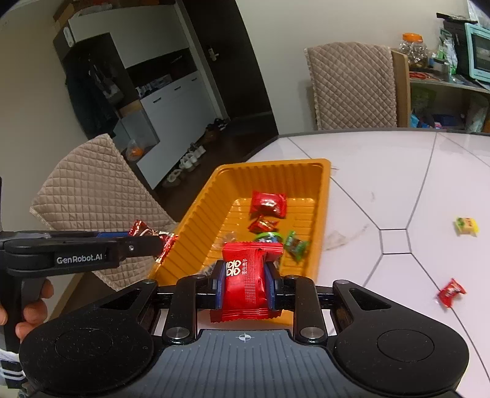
Does the red snack packet @ (264,203) have a width larger than 23 millimeters?
=> yes
how long is the thing, the red snack packet @ (264,203)
Use millimeters.
=> The estimated length of the red snack packet @ (264,203) is 61 millimeters.
How far does the camera sit from the orange tray @ (218,212)? Use millimeters.
=> The camera's distance to the orange tray @ (218,212) comes out to 414 millimeters.
What is the depth value of the red snack packet @ (264,203)? Use millimeters.
=> From the viewpoint of this photo, the red snack packet @ (264,203) is 384 millimeters away.
